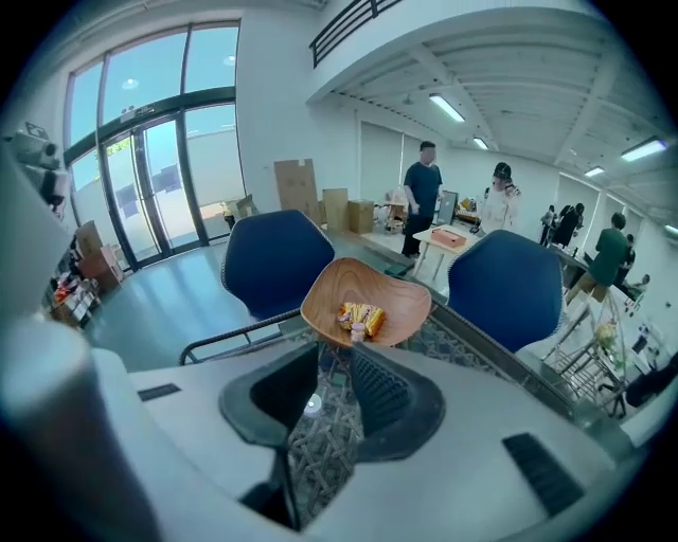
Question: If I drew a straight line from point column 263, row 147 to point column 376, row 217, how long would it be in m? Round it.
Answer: 3.0

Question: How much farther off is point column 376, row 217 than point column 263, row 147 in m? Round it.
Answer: 1.8

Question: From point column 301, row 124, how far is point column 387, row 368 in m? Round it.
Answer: 3.6

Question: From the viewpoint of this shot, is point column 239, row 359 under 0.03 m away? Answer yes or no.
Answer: no

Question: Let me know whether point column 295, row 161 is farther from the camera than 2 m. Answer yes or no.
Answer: yes

